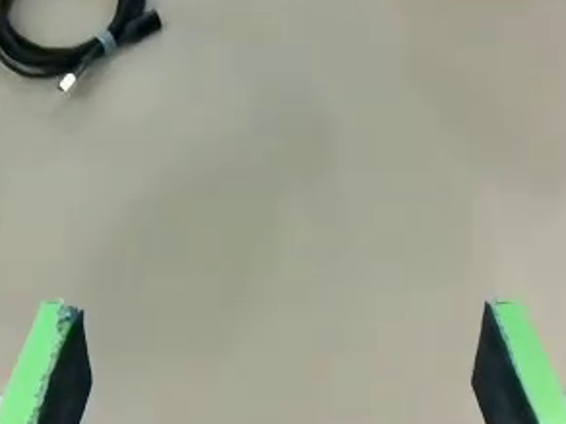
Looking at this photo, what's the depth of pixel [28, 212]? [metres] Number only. 0.484
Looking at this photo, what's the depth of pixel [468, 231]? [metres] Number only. 0.494
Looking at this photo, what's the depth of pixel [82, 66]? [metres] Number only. 0.518
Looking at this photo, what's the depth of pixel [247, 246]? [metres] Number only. 0.482
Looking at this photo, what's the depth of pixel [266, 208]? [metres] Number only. 0.494
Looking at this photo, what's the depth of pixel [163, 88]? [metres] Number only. 0.530
